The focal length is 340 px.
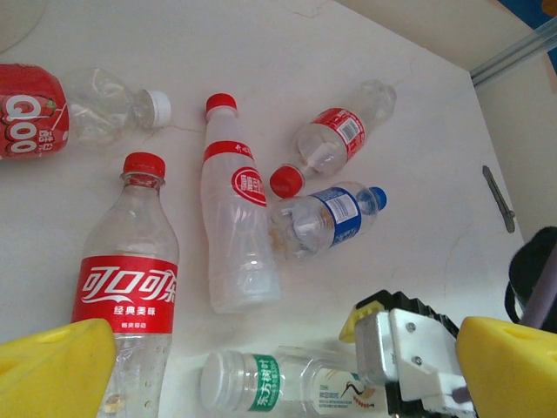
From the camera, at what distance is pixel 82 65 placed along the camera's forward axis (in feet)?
0.958

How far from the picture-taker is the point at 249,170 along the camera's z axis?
0.294m

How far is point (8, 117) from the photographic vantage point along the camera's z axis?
20.0cm

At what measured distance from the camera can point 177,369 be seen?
0.262m

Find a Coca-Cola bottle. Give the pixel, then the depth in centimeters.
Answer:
(126, 279), 20.7 centimeters

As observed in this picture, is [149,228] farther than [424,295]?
No

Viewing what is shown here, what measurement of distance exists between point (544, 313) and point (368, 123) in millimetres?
310

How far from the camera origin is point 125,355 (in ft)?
0.644

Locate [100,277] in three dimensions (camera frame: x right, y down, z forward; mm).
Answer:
(-108, 42, 205)

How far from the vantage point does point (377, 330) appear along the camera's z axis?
20.6 cm

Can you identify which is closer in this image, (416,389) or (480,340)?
(480,340)

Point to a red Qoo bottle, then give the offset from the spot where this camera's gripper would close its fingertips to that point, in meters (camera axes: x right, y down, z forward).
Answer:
[35, 108], offset (-0.152, -0.097, 0.116)

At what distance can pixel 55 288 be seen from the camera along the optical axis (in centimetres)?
23.5

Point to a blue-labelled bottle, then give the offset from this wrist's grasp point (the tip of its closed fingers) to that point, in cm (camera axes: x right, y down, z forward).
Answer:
(335, 219), offset (5.1, -2.5, 22.7)

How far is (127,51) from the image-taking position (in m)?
0.320

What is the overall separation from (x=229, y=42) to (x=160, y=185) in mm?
221

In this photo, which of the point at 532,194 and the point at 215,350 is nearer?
the point at 215,350

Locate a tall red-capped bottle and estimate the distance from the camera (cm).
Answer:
(236, 219), 27.3 cm

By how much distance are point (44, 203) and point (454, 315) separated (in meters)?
0.500

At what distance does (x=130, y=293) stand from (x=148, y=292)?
0.035 ft

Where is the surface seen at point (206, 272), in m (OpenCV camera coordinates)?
(-0.063, 0.055, 0.298)
